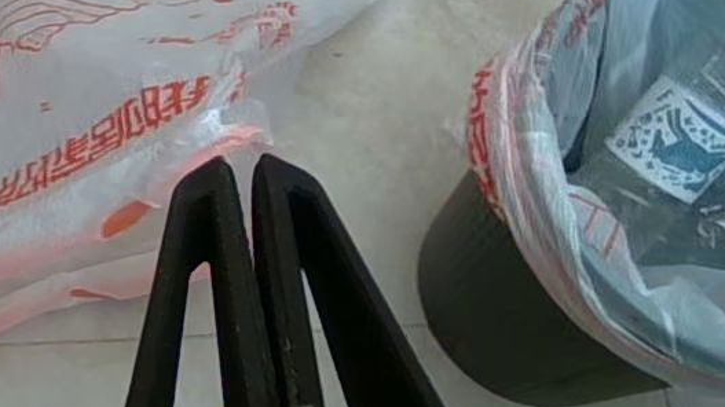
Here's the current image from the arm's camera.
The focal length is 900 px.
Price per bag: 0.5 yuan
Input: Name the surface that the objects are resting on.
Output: They are on a light-colored tiled floor.
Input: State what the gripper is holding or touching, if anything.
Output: The gripper's black fingers appear to be close to or touching the edge of a translucent plastic bag with red printing.
Input: Looking at this photo, is the surface at (323, 94) farther from the camera than the surface at (497, 164)? Format: JSON
Output: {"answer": true}
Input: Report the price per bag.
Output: The price is 0.5 yuan per bag.
Input: distance camera the surface at (494, 305)
Answer in cm. Format: JSON
Output: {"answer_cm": 64.6}
Input: Figure out whether the bin @ (501, 305) or the surface at (25, 90) is nearer the camera. Format: JSON
Output: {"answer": "surface at (25, 90)"}
Input: Give me the depth of the surface at (37, 2). Answer in cm. Format: JSON
Output: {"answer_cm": 58.1}
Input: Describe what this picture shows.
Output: Two black gripper fingers point toward a translucent plastic bag with red printing, and to the right is a dark round bin lined with a plastic bag and containing clear plastic waste.
